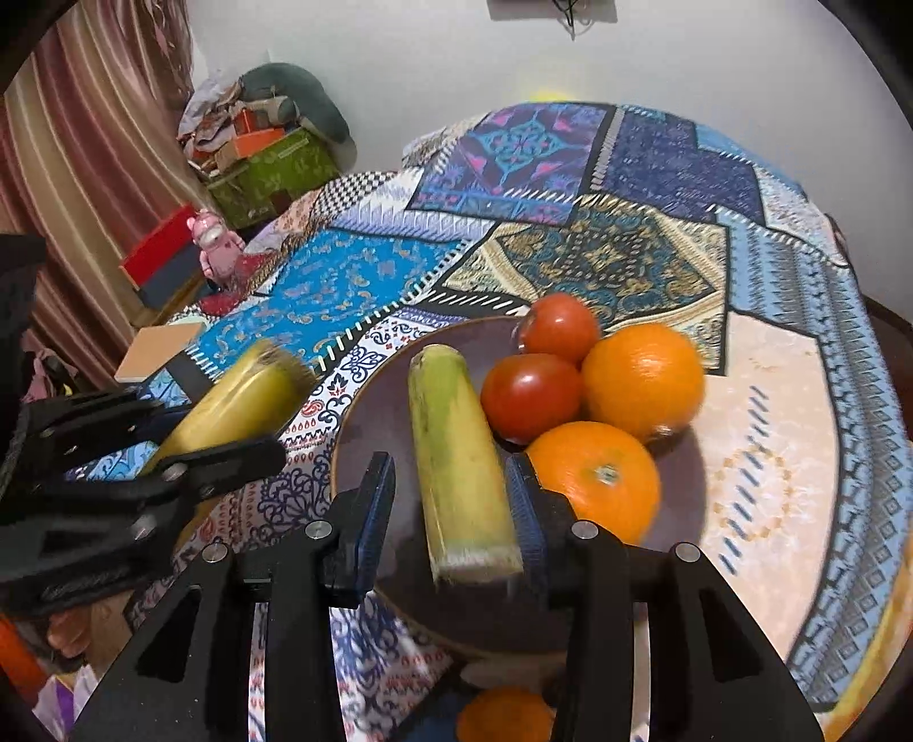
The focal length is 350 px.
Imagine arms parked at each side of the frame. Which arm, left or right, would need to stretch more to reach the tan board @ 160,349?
Right
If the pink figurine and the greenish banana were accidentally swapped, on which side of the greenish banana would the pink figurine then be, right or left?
Right
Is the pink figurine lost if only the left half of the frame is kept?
No
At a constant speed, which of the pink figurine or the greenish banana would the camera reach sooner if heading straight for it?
The greenish banana
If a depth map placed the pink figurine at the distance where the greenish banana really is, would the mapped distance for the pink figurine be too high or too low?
Too low
